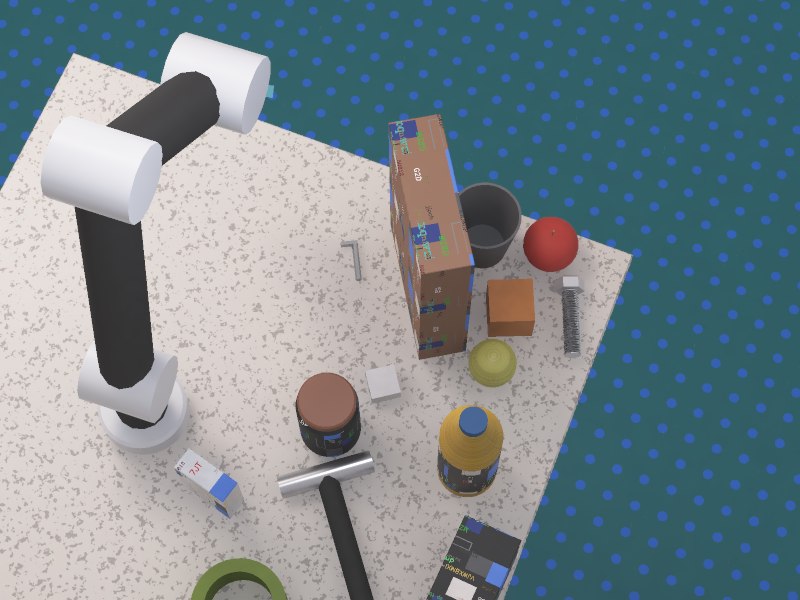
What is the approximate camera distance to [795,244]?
3025mm

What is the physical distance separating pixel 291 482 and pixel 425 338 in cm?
22.4

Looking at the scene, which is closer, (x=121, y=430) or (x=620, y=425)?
(x=121, y=430)

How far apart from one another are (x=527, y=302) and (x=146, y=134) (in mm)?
587

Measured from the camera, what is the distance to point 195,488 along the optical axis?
185.8 cm

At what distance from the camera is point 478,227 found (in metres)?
2.012

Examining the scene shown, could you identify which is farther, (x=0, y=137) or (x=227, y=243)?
(x=0, y=137)

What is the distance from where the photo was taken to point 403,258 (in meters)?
1.904

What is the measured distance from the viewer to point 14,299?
198.4 cm

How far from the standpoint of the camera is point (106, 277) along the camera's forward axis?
159.4cm

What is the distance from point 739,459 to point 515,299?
109.6 cm

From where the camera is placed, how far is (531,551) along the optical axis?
2825 mm

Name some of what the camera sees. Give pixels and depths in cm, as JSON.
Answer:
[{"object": "box", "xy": [430, 236], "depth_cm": 171.3}, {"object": "cup", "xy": [490, 221], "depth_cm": 200.3}]

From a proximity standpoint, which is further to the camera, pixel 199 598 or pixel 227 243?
pixel 227 243

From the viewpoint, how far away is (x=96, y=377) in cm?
177.3

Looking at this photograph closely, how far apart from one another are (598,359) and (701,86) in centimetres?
59.1

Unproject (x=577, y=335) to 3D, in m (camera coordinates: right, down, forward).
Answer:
(0.209, 0.042, 1.944)

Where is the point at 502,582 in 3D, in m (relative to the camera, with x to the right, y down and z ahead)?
(0.111, 0.305, 1.777)
